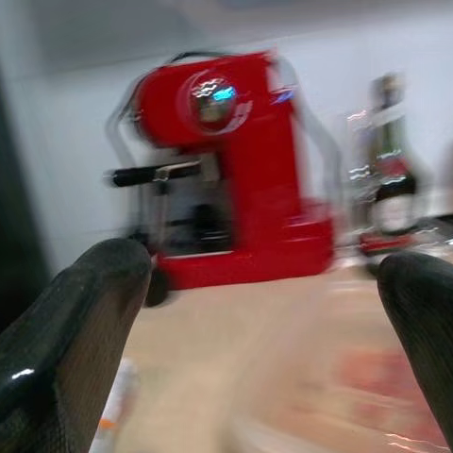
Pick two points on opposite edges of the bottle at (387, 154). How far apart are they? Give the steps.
Physical size ≈ 5.6 cm
Endpoints: (370, 154), (408, 154)
Apparent size = 408 − 370 = 38 px
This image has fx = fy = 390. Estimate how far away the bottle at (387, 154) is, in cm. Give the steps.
Depth = focal length × physical size ÷ apparent size = 390 × 5.6 ÷ 38 = 57.5 cm
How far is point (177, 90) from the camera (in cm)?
45.6
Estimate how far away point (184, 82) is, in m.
0.45
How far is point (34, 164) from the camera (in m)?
0.70
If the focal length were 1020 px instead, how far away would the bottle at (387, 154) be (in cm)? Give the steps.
Depth = focal length × physical size ÷ apparent size = 1020 × 5.6 ÷ 38 = 150.3 cm
